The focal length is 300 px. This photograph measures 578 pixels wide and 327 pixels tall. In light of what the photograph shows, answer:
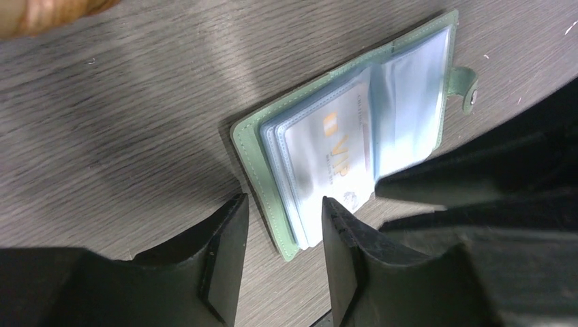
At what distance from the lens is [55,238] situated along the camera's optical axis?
10.9cm

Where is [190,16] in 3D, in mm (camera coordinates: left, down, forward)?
(34, -52, 102)

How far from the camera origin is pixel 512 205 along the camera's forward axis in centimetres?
10.7

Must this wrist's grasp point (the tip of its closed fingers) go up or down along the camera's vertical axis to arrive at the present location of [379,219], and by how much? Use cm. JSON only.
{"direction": "down", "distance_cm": 2.9}

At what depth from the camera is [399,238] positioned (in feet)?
0.43

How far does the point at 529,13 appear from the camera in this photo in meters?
0.24

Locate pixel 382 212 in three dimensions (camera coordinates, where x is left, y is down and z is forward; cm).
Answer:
(-7.9, 4.1, 24.9)

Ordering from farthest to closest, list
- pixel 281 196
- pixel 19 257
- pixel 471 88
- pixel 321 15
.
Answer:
1. pixel 471 88
2. pixel 281 196
3. pixel 321 15
4. pixel 19 257

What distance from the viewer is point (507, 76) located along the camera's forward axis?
0.890 feet

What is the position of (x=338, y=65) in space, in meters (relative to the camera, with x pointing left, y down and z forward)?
(-0.025, -0.050, 0.150)

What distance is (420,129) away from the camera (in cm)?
20.6

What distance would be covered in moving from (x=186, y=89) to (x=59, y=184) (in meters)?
0.06

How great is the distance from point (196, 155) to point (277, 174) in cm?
3.9

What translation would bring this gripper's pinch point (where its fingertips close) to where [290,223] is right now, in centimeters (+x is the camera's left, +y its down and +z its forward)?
(-0.4, 1.5, 1.8)

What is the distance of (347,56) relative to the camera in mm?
151

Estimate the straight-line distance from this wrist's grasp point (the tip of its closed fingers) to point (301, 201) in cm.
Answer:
1.4

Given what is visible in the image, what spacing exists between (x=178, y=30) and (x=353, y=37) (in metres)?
0.09

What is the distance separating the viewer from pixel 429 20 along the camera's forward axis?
175mm

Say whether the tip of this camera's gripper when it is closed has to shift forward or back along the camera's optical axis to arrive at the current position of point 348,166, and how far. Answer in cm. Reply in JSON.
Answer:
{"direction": "forward", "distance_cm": 2.1}

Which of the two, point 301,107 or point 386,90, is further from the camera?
point 386,90

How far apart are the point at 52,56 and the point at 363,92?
0.417 feet

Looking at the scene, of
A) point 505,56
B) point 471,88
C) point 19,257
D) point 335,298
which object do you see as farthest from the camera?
point 505,56

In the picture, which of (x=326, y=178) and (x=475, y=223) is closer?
(x=475, y=223)

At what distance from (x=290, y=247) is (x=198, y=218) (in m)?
0.06

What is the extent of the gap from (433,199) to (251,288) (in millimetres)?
124

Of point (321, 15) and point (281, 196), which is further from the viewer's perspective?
point (281, 196)

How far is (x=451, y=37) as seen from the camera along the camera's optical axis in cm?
18.7
